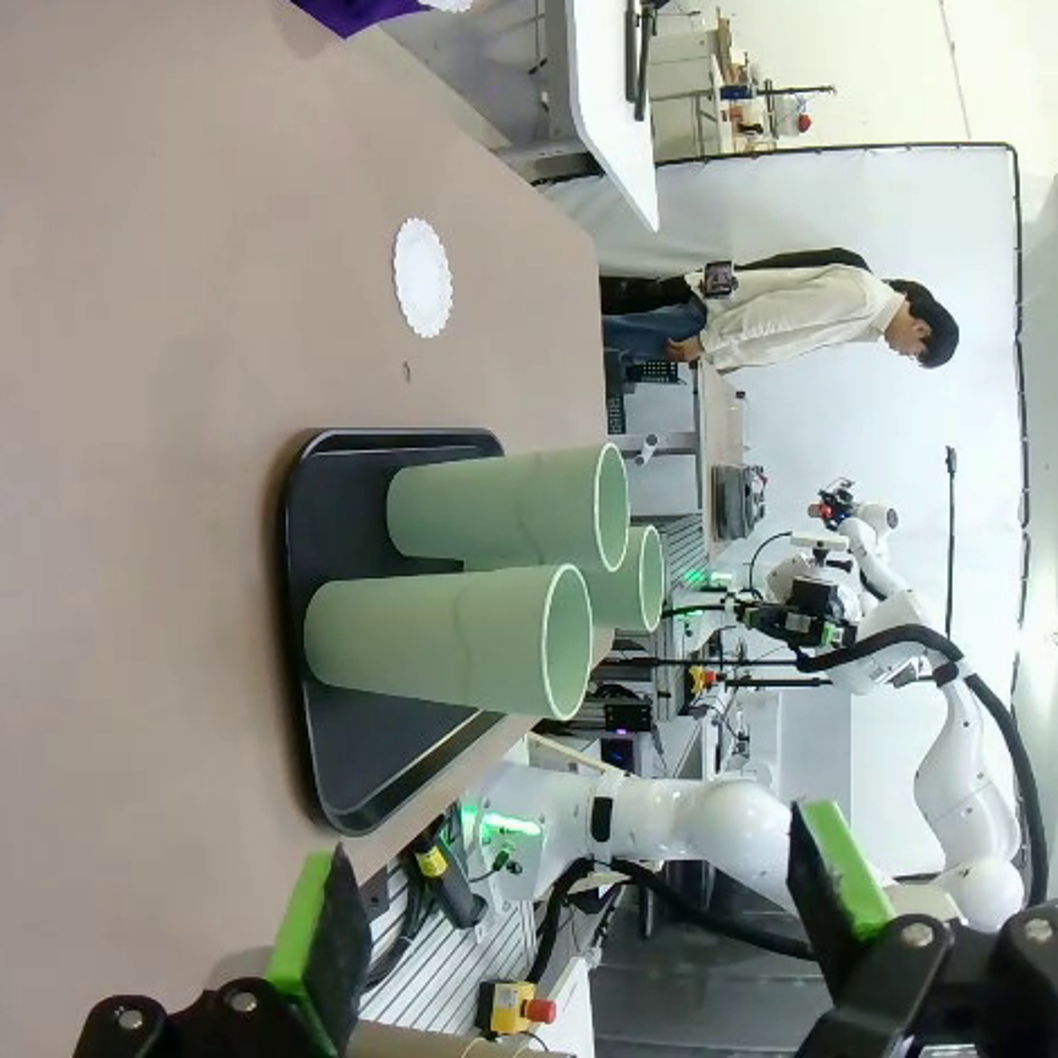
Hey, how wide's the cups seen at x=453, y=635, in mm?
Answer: Approx. 70 millimetres.
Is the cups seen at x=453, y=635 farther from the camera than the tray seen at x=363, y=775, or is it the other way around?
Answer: The tray.
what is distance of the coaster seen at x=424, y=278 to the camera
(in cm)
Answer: Approx. 64.0 centimetres.
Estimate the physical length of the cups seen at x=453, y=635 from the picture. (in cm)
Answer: Approx. 17.2 centimetres.
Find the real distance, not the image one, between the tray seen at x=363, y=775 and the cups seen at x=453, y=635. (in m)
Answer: Approx. 0.186 metres.
